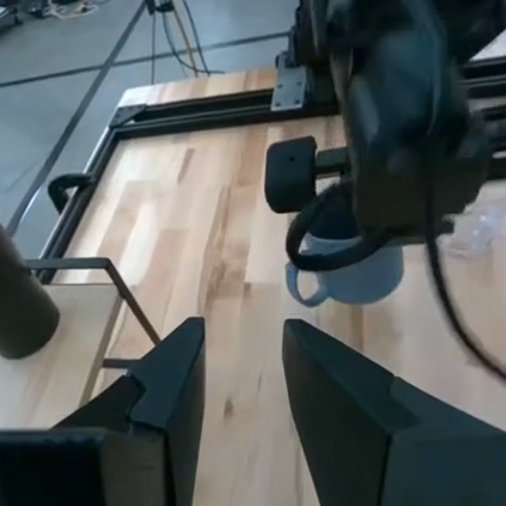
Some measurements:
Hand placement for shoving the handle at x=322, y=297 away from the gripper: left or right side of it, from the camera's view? left
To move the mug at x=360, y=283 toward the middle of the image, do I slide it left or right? left
